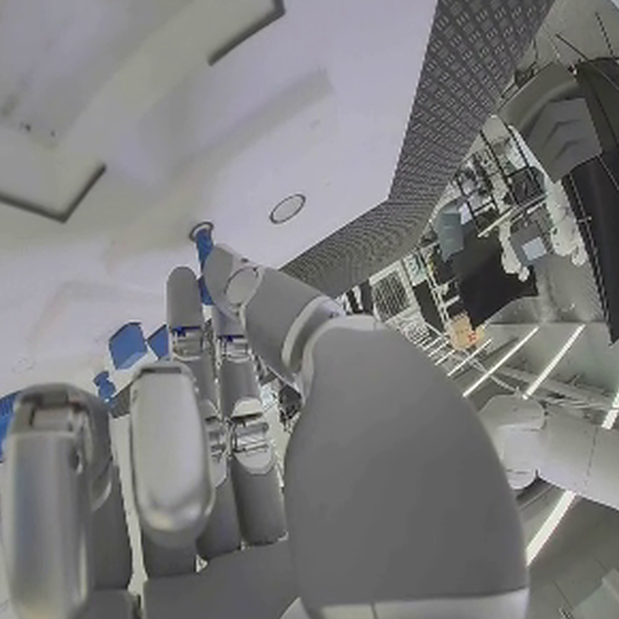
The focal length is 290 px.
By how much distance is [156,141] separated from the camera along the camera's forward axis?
70 millimetres

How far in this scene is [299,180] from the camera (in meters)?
0.141

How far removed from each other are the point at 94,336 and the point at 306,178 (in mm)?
139

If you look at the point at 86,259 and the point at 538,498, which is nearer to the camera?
the point at 86,259

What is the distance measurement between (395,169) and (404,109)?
7.9 centimetres

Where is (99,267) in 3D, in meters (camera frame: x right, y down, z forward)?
(-0.086, -0.017, 0.100)

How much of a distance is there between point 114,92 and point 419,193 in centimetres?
29.5

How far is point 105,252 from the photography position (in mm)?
97

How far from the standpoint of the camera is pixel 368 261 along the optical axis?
18.26 inches

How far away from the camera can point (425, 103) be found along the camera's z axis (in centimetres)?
14.9

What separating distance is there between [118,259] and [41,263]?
33mm

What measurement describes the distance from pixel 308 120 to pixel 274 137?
1.5 centimetres

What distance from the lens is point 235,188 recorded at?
116 millimetres

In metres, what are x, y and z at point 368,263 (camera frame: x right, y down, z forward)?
(0.097, -0.061, 0.474)

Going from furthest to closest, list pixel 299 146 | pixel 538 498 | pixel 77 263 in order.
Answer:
pixel 538 498 → pixel 299 146 → pixel 77 263

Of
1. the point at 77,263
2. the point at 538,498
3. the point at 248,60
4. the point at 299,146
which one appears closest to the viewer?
the point at 248,60

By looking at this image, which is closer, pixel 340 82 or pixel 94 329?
pixel 340 82

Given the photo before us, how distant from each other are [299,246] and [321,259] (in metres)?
0.089

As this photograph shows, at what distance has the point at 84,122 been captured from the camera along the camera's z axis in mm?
48

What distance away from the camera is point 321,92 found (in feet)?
0.323

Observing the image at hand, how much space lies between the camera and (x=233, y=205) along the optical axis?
12.6cm

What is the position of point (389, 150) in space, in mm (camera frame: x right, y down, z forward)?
(50, -80, 169)

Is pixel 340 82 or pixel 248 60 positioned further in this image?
pixel 340 82
